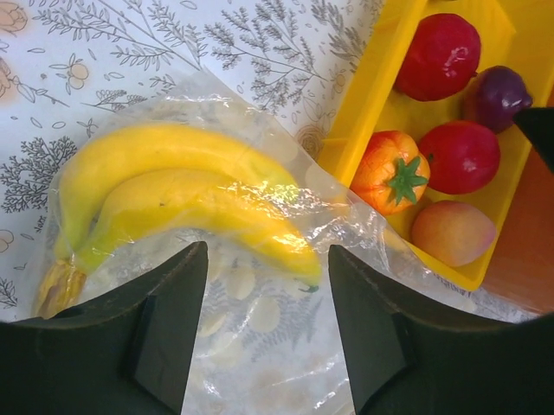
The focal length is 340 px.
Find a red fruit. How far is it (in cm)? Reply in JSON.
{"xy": [460, 150], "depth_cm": 32.7}
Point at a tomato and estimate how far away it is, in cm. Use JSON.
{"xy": [391, 177], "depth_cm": 28.1}
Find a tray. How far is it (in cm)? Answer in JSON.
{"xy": [516, 28], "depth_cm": 44.8}
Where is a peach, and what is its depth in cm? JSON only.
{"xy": [454, 233], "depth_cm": 34.2}
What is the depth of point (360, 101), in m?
0.291
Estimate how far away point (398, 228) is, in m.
0.384
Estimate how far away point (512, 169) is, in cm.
39.2
